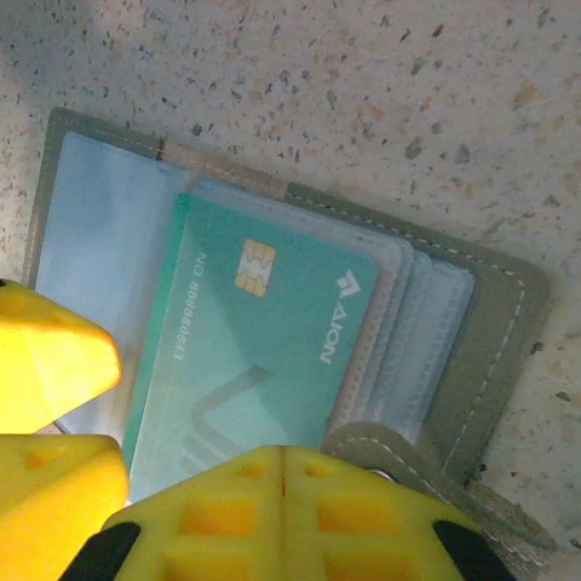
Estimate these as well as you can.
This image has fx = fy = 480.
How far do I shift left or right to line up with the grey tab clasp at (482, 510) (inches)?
Right 1.2 in.
